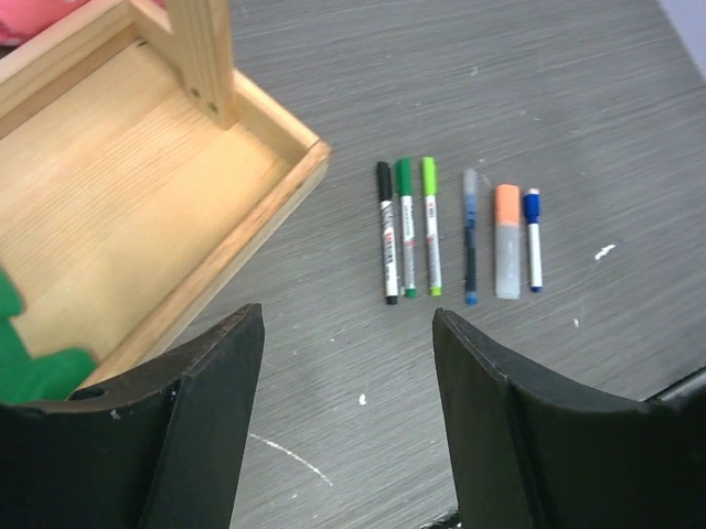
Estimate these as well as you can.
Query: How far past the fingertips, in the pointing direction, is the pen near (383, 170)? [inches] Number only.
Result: 10
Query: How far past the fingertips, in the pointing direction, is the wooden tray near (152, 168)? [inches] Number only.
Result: 9
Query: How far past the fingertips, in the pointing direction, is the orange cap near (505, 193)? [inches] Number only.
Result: 10
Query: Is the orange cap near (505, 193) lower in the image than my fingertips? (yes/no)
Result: No
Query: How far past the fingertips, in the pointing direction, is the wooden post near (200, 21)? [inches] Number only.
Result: 9
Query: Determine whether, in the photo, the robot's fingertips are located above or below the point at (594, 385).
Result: Above
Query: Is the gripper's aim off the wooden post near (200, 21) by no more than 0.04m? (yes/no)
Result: No
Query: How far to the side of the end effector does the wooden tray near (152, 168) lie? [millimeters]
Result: 176 to the left
